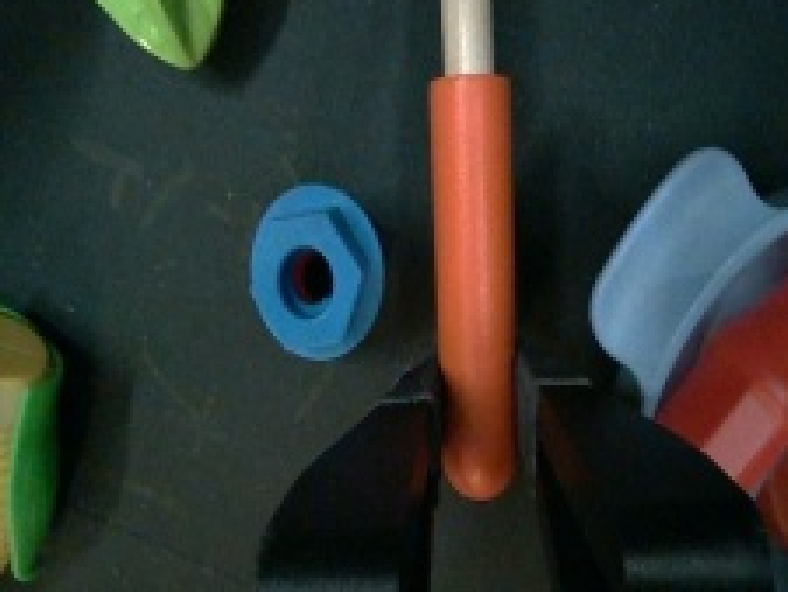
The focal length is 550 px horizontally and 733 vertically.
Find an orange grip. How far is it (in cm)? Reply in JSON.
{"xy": [471, 113], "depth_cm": 11.9}
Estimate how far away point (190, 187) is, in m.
0.153
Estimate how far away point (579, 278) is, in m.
0.153
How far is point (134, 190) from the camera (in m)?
0.154
